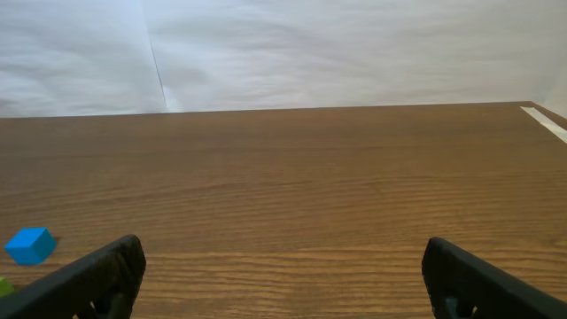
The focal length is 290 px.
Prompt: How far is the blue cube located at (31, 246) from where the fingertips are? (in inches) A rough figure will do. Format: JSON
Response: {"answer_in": 13}

